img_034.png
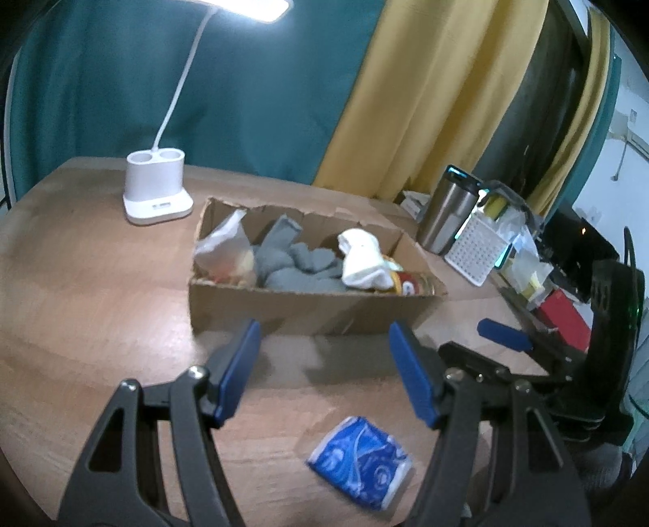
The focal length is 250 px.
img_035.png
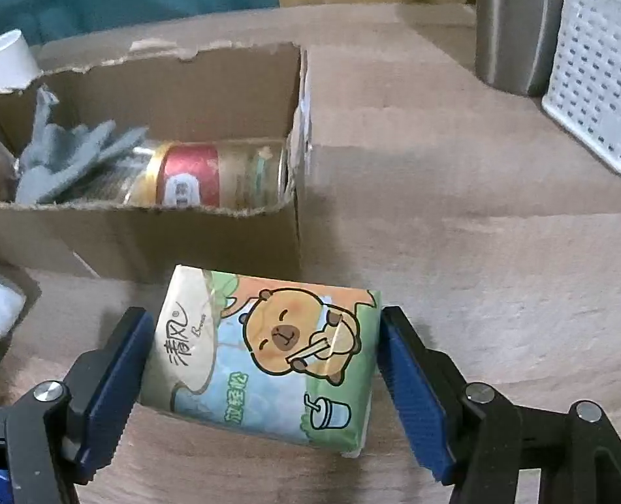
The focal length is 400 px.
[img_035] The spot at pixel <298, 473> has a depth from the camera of 5.6 inches.
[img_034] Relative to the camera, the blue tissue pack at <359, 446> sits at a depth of 5.7 inches.
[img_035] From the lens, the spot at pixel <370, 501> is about 5.3 inches away.
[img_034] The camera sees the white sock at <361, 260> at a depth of 9.3 inches.
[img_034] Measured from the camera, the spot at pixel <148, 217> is 10.2 inches away.
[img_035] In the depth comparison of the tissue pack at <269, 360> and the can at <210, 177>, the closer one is the tissue pack.
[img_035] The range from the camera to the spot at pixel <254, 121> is 9.6 inches.
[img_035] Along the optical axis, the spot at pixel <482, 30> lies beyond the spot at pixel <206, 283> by 6.0 inches.
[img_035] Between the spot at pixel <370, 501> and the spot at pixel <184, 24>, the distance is 19.9 inches.
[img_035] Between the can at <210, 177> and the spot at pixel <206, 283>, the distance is 2.4 inches.
